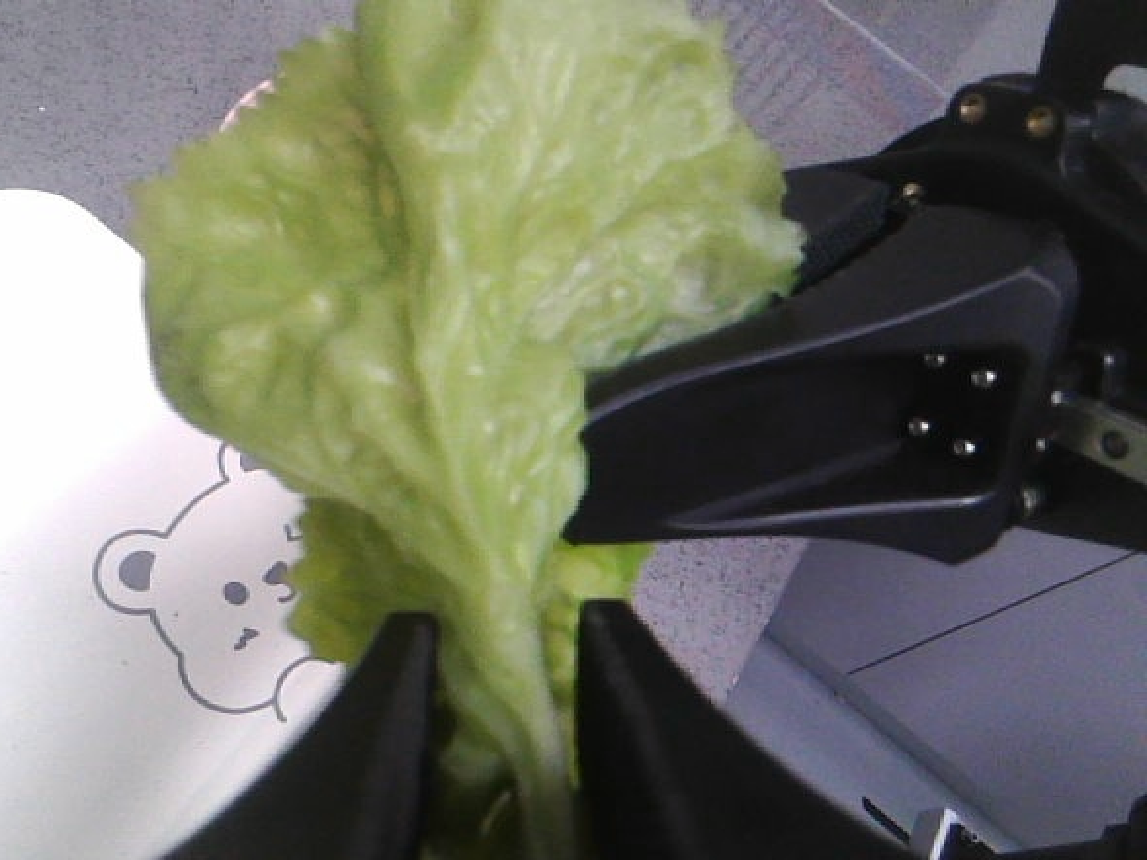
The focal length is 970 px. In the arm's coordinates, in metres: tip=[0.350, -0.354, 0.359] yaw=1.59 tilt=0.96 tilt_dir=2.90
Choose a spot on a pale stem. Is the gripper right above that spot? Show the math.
Pale stem: at (505, 645)
Spot straight below the gripper: (500, 670)
Offset right in the picture ≈ -0.004 m
Offset up in the picture ≈ 0.000 m
Picture right, in the arm's axes = (cos(yaw), sin(yaw)) = (cos(1.59), sin(1.59)) = (-0.019, 1.000)
Picture up, in the arm's axes = (-sin(yaw), cos(yaw)) = (-1.000, -0.019)
Move = offset right * picture right + offset up * picture up = -0.004 * (-0.019, 1.000) + 0.000 * (-1.000, -0.019) = (0.000, -0.004) m
Goal = tip + move = (0.350, -0.354) + (0.000, -0.004) = (0.350, -0.358) m
Length of the move = sqrt(0.000^2 + (-0.004)^2) = 0.004 m
Lined up (within 0.02 m)? 0.004 < 0.02, so yes
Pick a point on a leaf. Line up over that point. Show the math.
Leaf: at (464, 296)
Spot straight below the gripper: (500, 670)
Offset right in the picture ≈ -0.014 m
Offset up in the picture ≈ 0.037 m
Picture right, in the arm's axes = (cos(yaw), sin(yaw)) = (cos(1.59), sin(1.59)) = (-0.019, 1.000)
Picture up, in the arm's axes = (-sin(yaw), cos(yaw)) = (-1.000, -0.019)
Move = offset right * picture right + offset up * picture up = -0.014 * (-0.019, 1.000) + 0.037 * (-1.000, -0.019) = (-0.037, -0.015) m
Goal = tip + move = (0.350, -0.354) + (-0.037, -0.015) = (0.313, -0.369) m
Length of the move = sqrt((-0.037)^2 + (-0.015)^2) = 0.040 m
Already lined up (within 0.02 m)? 0.040 >= 0.02, so no
